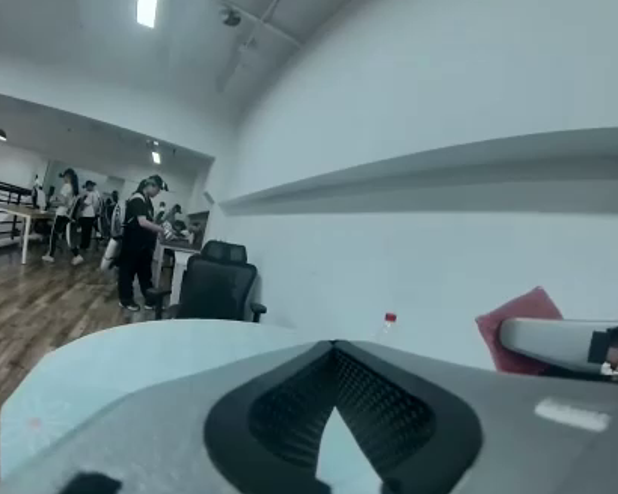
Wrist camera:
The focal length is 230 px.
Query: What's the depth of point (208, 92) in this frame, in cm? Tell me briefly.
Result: Point (208, 92) appears at a camera distance of 283.9 centimetres.
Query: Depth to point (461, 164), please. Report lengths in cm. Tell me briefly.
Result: Point (461, 164) lies at roughly 63.8 centimetres from the camera.
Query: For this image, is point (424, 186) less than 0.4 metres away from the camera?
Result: Nope.
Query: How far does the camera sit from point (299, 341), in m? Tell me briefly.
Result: Relative to the camera, point (299, 341) sits at a depth of 0.898 metres.
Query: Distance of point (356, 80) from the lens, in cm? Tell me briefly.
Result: In this image, the depth of point (356, 80) is roughly 97.2 centimetres.
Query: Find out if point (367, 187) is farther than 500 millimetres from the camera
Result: Yep.
